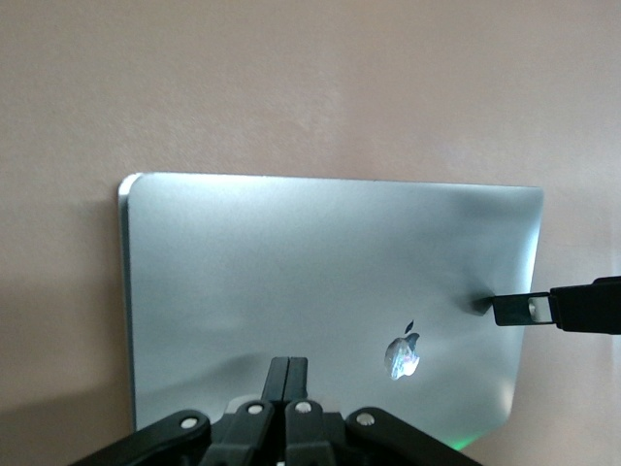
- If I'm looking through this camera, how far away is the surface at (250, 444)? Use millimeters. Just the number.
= 96
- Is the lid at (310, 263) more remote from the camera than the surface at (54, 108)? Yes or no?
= yes
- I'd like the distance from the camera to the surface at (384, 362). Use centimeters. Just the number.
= 25.3
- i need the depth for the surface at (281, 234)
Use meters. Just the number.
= 0.213
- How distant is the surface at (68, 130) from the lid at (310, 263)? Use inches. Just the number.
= 5.3
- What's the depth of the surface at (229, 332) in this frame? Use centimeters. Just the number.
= 19.8
